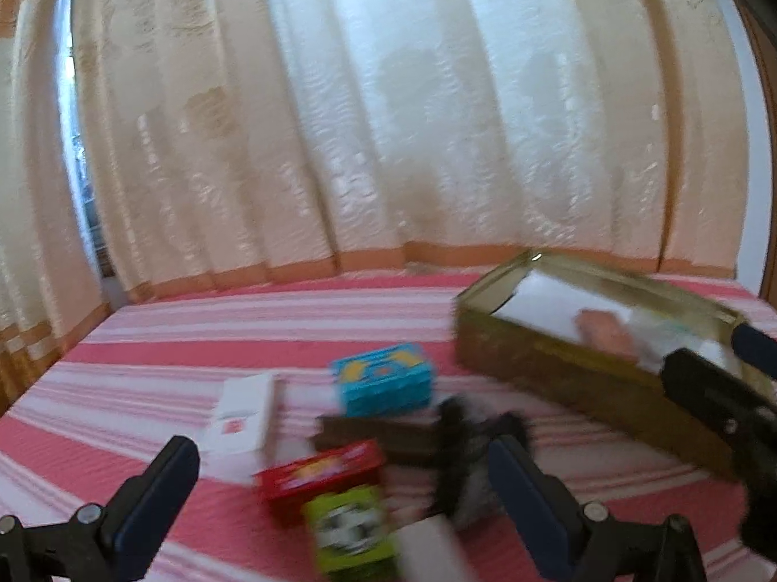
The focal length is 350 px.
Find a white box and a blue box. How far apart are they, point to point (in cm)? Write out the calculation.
White box: pixel (243, 412), depth ≈ 21.6 cm
Blue box: pixel (385, 378), depth ≈ 22.1 cm
Offset in the image plane ≈ 9.4 cm
Depth offset = 22.1 - 21.6 = 0.5 cm
Distance = √(offset in the image plane² + depth offset²) = √(9.4² + 0.5²) = 9.4 cm
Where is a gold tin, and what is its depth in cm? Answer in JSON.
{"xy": [596, 371], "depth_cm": 17.6}
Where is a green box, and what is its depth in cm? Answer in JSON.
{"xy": [351, 530], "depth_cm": 13.1}
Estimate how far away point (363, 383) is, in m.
0.22
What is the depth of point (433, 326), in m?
0.33
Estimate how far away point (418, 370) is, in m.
0.22
